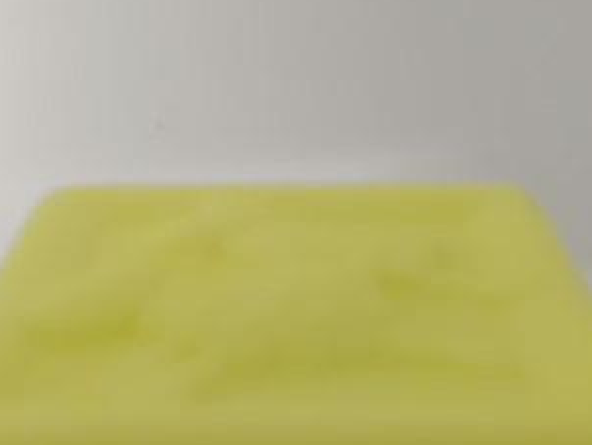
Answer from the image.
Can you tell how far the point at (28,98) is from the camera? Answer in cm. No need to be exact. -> 18 cm or so.
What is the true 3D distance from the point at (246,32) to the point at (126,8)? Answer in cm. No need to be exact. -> It comes to 2 cm.
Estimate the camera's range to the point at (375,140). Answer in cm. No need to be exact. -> About 18 cm from the camera.
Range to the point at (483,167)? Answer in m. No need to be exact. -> 0.18 m or so.
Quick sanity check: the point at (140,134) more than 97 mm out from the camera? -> Yes.
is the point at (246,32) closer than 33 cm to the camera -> Yes.
